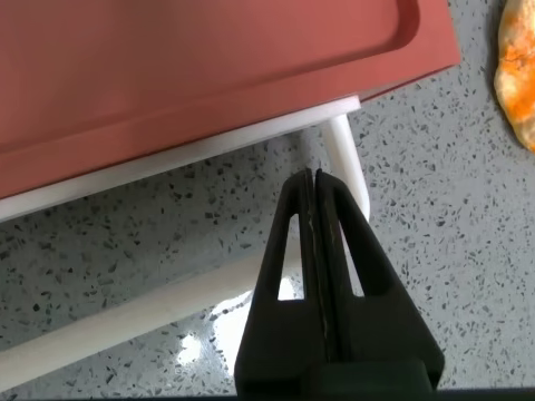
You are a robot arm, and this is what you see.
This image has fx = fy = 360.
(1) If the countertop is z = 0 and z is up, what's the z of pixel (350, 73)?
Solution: 7.8 cm.
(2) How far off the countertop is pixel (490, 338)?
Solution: 0.0 cm.
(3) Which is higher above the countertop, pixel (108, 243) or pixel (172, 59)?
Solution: Pixel (172, 59).
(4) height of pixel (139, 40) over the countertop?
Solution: 7.2 cm.
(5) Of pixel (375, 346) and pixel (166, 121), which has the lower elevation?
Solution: Pixel (166, 121).
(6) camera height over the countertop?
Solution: 16.5 cm.
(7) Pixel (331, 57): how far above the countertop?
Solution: 7.4 cm.
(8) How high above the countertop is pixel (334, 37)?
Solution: 7.4 cm.
